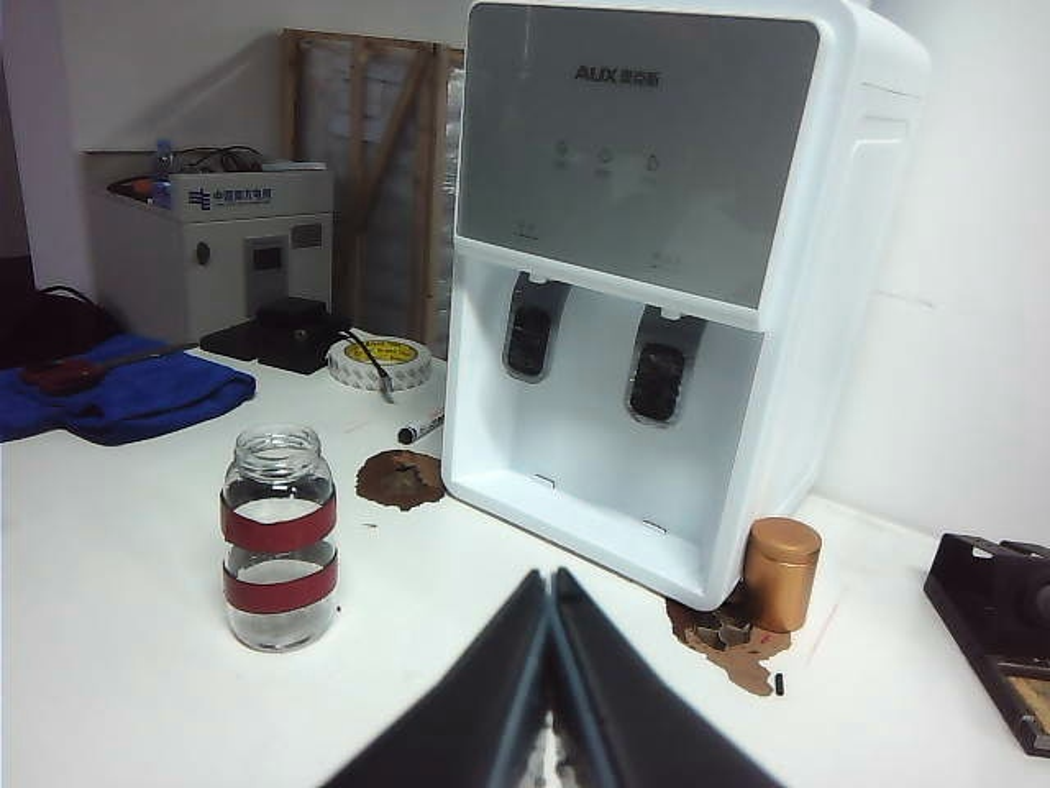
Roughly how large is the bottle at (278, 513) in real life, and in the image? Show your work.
Actual size ≈ 13.3 cm
Endpoints: (276, 425), (282, 648)
Size in pixels = √((282 − 276)² + (648 − 425)²) = 223 px
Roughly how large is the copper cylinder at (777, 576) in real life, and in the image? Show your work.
Actual size ≈ 7.8 cm
Endpoints: (766, 630), (790, 519)
Size in pixels = √((790 − 766)² + (630 − 519)²) = 114 px
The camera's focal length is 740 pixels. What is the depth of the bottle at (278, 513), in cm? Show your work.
Distance = focal length × actual size / size in pixels = 740 × 13.3 / 223 = 44.1 cm
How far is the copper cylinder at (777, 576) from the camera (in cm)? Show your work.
Distance = focal length × actual size / size in pixels = 740 × 7.8 / 114 = 50.6 cm
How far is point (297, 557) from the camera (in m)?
0.423
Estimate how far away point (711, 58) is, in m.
0.401
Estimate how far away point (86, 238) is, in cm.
207.5
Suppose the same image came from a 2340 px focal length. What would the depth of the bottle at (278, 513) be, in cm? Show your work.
Distance = focal length × actual size / size in pixels = 2340 × 13.3 / 223 = 139.6 cm
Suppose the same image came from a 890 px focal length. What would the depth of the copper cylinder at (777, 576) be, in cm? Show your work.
Distance = focal length × actual size / size in pixels = 890 × 7.8 / 114 = 60.9 cm
